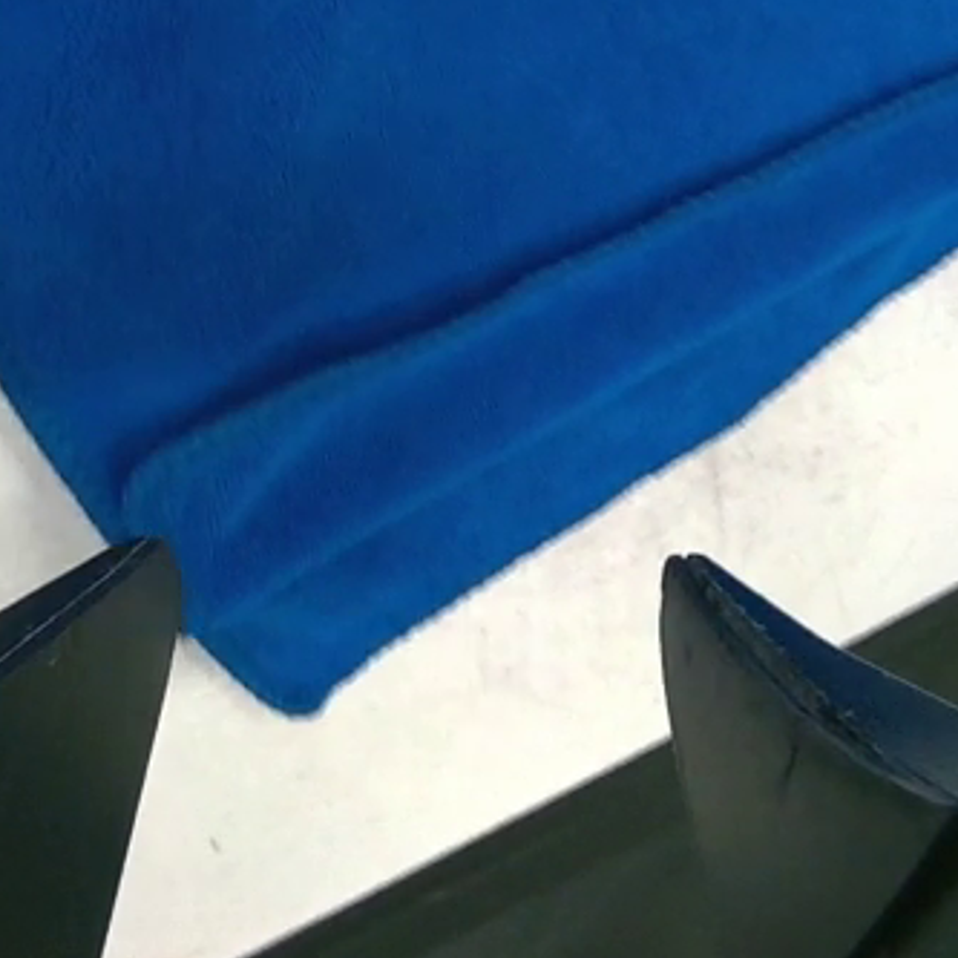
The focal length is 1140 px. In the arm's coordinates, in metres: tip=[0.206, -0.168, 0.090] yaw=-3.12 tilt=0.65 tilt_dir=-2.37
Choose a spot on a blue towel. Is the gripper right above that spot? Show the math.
Blue towel: pixel (384, 130)
Where the gripper would land: (236, 379)
Error right in the image ≈ 0.030 m
Error up in the image ≈ 0.042 m
Image right, in the arm's axes = (cos(yaw), sin(yaw)) = (cos(-3.12), sin(-3.12)) = (-1.000, -0.022)
Image up, in the arm's axes = (-sin(yaw), cos(yaw)) = (0.022, -1.000)
Move = error right × image right + error up × image up = 0.030 × (-1.000, -0.022) + 0.042 × (0.022, -1.000) = (-0.029, -0.043) m
Goal = tip + move = (0.206, -0.168) + (-0.029, -0.043) = (0.177, -0.211) m
Distance to move = √((-0.029)² + (-0.043)²) = 0.052 m
Lined up (within 0.02 m)? 0.052 ≥ 0.02, so no
